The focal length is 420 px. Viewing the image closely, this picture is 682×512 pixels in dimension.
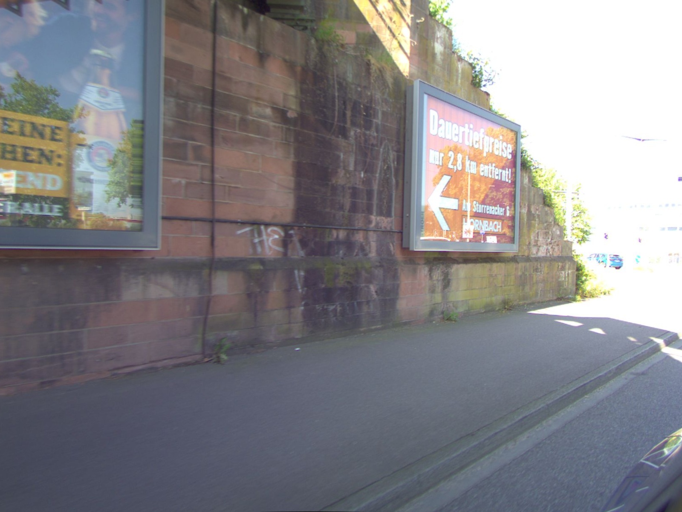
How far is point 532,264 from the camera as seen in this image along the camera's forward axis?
1085cm

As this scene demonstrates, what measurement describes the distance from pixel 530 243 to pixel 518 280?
35.8 inches

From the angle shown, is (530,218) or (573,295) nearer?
(530,218)

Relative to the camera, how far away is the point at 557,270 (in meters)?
11.9

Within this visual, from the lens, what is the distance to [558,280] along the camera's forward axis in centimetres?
1194

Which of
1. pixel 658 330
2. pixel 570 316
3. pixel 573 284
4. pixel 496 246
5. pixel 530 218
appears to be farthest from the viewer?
pixel 496 246

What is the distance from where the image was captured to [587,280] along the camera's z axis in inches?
521

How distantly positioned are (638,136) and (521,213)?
31.4 m

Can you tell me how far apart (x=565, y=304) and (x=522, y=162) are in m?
3.62

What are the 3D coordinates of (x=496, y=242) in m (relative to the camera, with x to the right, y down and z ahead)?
(22.11, -1.74, 55.85)

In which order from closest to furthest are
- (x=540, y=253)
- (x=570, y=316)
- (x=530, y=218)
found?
1. (x=570, y=316)
2. (x=530, y=218)
3. (x=540, y=253)

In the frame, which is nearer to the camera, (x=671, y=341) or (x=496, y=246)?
(x=671, y=341)

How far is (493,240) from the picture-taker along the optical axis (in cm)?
5592

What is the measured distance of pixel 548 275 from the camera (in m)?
11.5

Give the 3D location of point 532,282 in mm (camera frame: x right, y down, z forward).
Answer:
(5181, 641, 10851)

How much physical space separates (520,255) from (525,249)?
692mm

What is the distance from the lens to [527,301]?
1079 centimetres

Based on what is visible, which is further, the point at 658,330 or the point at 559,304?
the point at 559,304

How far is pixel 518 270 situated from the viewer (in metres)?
10.5

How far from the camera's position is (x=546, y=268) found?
37.4ft

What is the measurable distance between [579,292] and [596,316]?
13.8 feet

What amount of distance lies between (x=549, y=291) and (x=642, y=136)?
98.6 ft

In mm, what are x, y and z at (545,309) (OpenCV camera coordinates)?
(5099, 1185, 10036)
